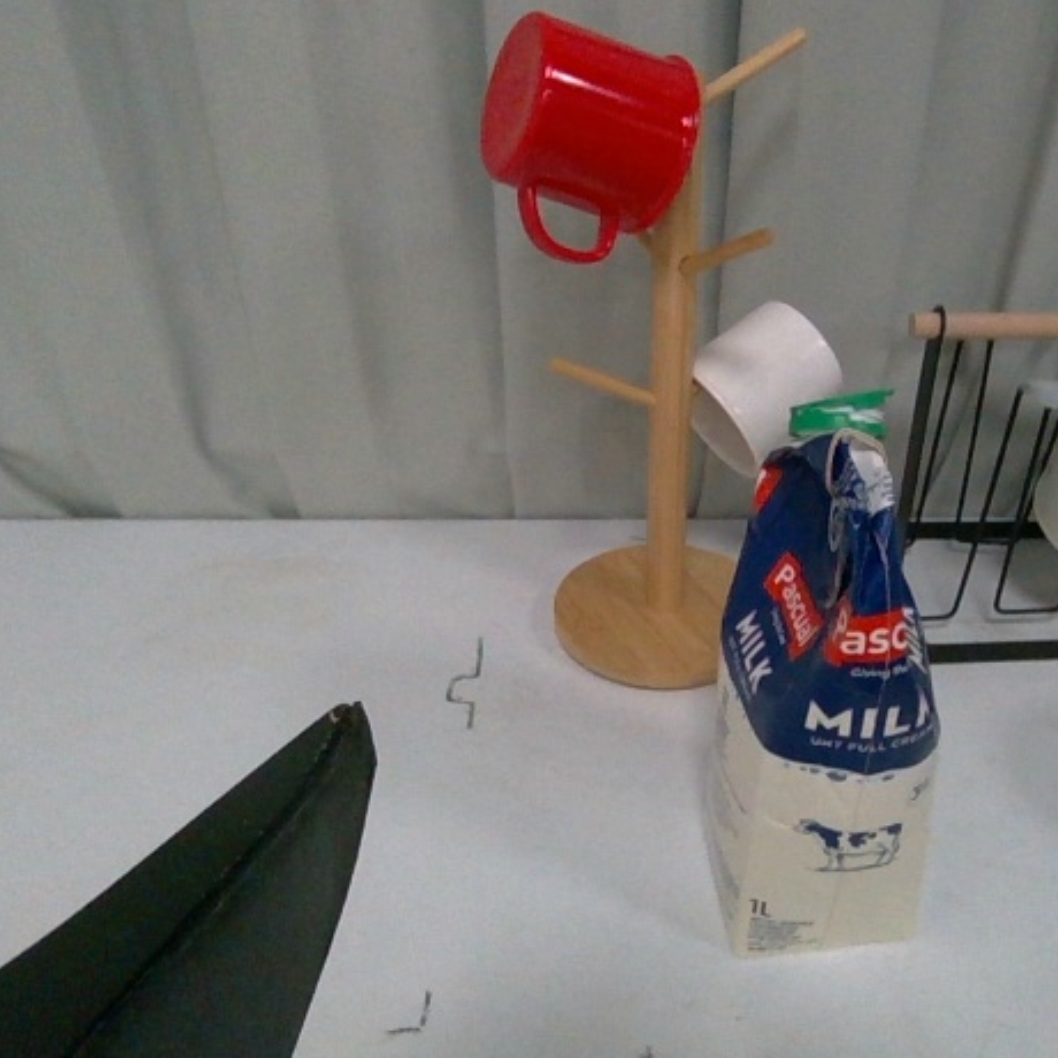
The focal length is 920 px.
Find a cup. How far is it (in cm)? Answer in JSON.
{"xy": [592, 120], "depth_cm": 35.4}
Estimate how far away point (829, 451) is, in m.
0.278
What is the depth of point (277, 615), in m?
0.540
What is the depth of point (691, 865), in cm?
39.6
